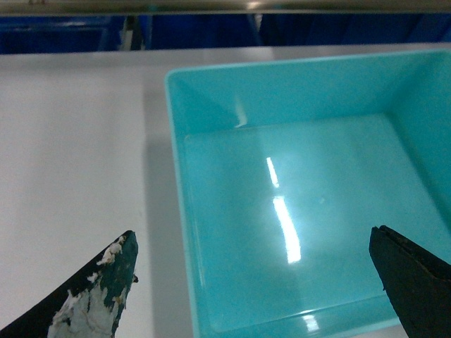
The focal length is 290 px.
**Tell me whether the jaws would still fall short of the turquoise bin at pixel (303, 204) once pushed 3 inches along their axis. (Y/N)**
Y

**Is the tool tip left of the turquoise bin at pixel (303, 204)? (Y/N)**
Y

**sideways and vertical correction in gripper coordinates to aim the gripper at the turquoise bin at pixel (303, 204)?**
right 2.9 inches, down 4.9 inches

